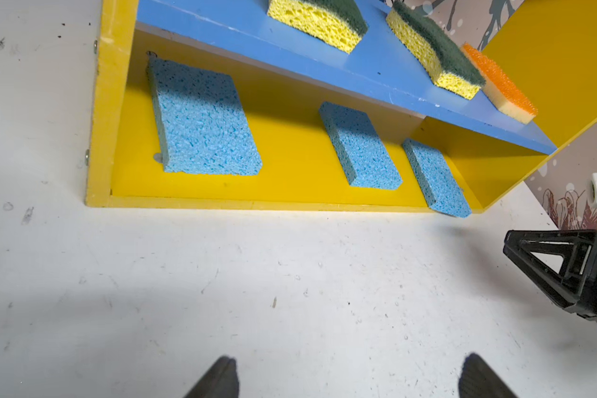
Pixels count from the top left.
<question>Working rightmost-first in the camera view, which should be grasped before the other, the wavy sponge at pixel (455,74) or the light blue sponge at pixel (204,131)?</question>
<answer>the wavy sponge</answer>
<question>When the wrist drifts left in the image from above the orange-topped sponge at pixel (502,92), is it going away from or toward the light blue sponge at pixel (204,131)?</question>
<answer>toward</answer>
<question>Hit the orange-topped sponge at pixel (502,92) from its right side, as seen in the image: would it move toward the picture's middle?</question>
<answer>yes</answer>
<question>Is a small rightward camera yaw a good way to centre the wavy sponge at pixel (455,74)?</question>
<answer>yes</answer>
